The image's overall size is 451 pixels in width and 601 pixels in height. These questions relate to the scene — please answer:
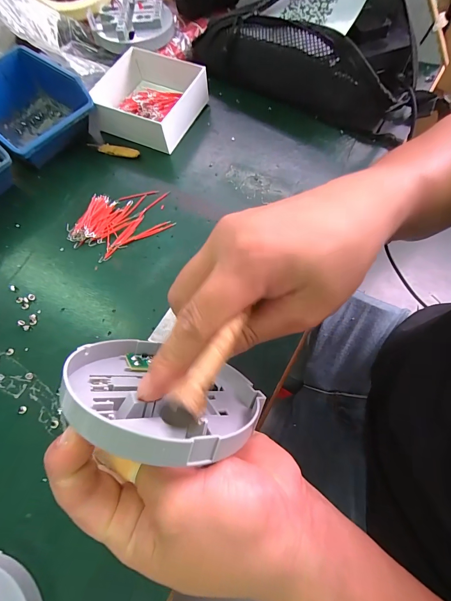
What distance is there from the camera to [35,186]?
1.166ft

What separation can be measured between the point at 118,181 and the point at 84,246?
0.303 ft

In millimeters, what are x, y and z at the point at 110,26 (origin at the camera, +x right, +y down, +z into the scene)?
(-148, -351, 388)

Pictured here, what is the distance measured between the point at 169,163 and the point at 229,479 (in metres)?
0.343

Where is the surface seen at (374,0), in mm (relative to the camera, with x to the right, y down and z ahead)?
(172, -346, 342)

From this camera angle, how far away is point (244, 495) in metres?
0.123

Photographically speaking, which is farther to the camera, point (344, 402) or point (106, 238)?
point (344, 402)

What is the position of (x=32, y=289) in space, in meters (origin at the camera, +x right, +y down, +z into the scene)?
(-0.192, -0.011, 0.295)

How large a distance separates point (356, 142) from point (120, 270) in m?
0.318

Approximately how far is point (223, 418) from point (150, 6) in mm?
520

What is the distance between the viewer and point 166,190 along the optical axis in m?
0.341

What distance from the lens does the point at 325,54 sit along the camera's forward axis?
332 millimetres

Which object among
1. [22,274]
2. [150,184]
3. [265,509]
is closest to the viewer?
[265,509]

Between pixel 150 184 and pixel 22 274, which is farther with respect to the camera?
pixel 150 184

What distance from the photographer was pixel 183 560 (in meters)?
0.117

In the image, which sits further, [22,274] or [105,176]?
[105,176]

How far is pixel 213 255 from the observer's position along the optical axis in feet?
0.477

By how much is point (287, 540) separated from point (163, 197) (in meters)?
0.320

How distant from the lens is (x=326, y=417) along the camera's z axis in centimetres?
36.7

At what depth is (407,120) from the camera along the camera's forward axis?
37.0cm

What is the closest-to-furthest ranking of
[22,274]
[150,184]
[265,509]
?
[265,509], [22,274], [150,184]

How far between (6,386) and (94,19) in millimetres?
468

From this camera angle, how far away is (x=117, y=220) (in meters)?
0.322
